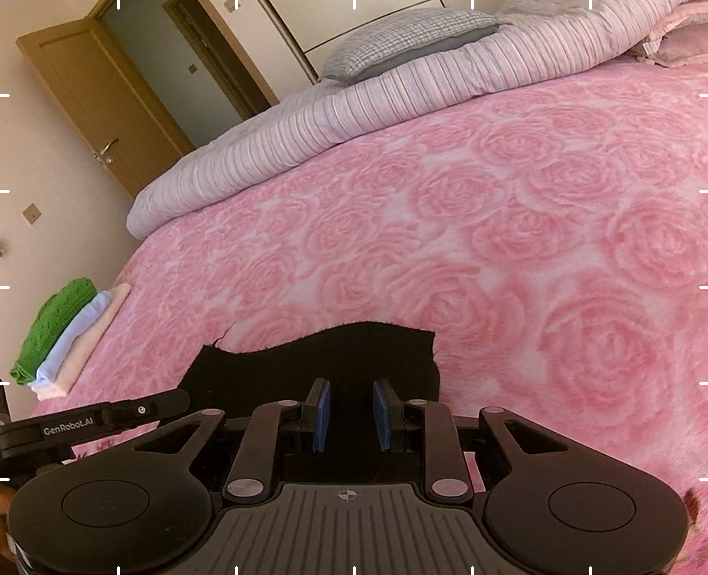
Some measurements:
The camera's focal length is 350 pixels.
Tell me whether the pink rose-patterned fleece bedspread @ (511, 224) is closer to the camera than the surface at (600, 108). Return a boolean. True
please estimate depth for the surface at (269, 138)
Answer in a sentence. It's roughly 70.0 cm from the lens.
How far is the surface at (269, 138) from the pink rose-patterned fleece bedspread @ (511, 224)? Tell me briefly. Roughly 58.3 cm.
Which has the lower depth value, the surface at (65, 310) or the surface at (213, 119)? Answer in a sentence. The surface at (65, 310) is closest.
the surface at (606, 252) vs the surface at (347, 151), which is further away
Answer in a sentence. I think the surface at (347, 151).
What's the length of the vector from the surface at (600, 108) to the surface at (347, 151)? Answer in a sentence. It comes to 47.0 cm.
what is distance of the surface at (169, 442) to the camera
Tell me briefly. Depth: 6.8 cm.
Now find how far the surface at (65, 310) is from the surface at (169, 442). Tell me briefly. About 75.4 cm, straight-line.
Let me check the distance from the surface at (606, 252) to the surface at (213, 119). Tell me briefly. approx 367.9 cm
